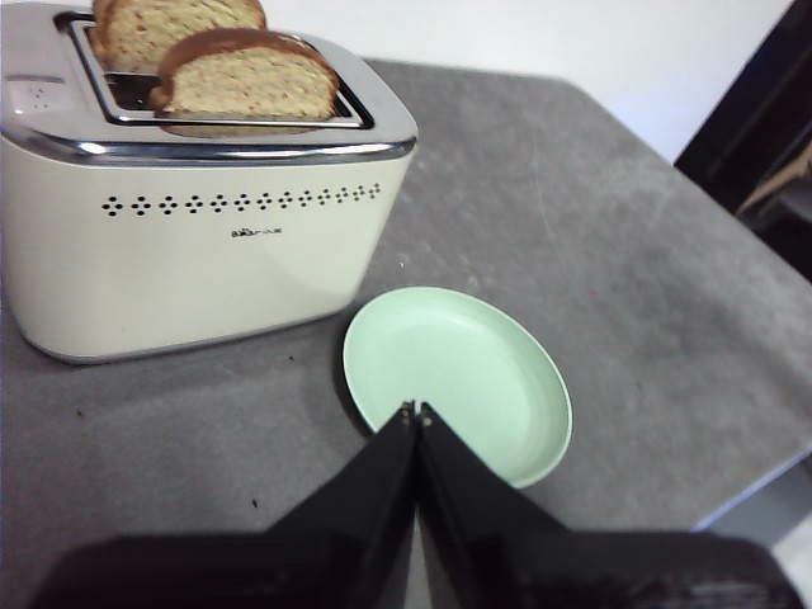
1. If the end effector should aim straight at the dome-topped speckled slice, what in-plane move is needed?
92 millimeters left, 76 millimeters up.
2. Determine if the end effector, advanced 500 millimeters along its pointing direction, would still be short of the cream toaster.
No.
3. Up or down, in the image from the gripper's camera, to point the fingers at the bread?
Up.
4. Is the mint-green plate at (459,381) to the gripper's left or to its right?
Right.
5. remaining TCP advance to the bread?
260 millimeters.
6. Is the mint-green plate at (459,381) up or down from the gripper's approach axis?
Down.
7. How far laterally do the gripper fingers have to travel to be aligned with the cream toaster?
132 millimeters left.
